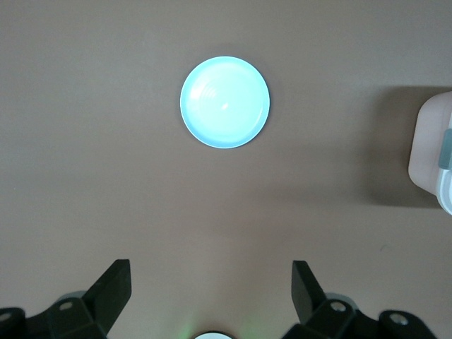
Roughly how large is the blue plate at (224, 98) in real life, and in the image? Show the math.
Actual size ≈ 18.4 cm
Opposite edges: (224, 56), (224, 147)
Size in the image = 147 - 56 = 91 px
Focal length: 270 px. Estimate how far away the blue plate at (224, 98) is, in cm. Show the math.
Distance from the camera = focal length * actual size / size in the image = 270 * 18.4 / 91 = 54.6 cm
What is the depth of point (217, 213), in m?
0.636
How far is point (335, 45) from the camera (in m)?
0.545
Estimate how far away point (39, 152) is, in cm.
62.9
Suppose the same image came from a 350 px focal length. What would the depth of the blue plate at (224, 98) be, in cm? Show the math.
Distance from the camera = focal length * actual size / size in the image = 350 * 18.4 / 91 = 70.8 cm
